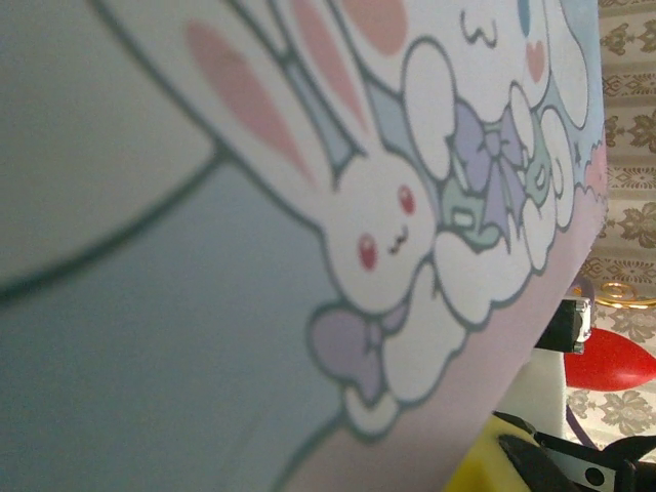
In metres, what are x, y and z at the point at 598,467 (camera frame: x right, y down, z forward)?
(0.102, 0.084, 0.151)

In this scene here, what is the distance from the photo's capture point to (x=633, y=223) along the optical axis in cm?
59.4

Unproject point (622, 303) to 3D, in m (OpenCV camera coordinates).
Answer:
(0.425, 0.083, 0.576)

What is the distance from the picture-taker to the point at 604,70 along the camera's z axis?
617 mm

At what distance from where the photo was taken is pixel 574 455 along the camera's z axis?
157mm

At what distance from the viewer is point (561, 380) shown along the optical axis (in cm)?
17.3

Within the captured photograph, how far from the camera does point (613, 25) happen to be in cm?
61.4

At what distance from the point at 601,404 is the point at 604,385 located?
152 millimetres

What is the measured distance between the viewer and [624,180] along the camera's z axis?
60.1 cm

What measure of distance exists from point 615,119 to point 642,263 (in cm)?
22.4

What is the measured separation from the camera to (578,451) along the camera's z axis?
160 mm

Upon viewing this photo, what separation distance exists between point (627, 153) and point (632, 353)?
1.008 ft

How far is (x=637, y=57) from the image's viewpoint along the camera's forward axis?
1.968 ft

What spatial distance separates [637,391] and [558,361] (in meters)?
0.563

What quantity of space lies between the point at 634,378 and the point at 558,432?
418 millimetres

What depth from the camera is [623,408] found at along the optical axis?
0.590m

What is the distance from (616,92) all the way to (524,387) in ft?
2.091

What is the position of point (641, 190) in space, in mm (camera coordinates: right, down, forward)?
(464, -85, 592)
